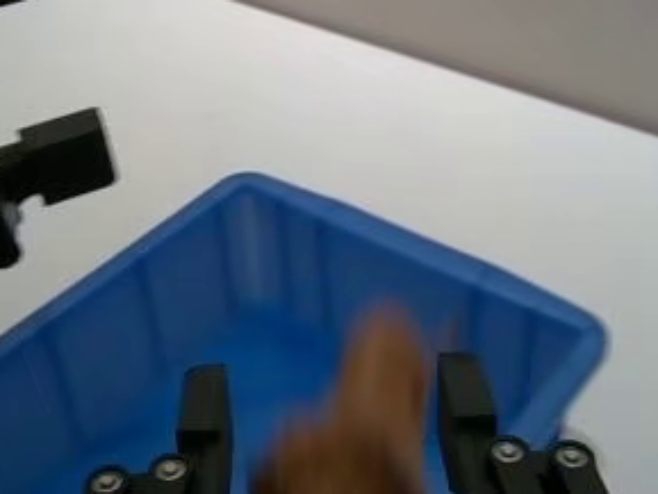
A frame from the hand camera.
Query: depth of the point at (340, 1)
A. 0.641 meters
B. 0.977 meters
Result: A
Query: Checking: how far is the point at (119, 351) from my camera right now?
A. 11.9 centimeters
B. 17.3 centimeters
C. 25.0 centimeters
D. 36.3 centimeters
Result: D
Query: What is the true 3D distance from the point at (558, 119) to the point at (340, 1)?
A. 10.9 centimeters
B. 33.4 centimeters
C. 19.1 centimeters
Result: C
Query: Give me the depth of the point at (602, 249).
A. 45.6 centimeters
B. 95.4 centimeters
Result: A
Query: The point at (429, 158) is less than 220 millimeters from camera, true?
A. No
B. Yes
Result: A
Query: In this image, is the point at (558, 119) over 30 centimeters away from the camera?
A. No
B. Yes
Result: B
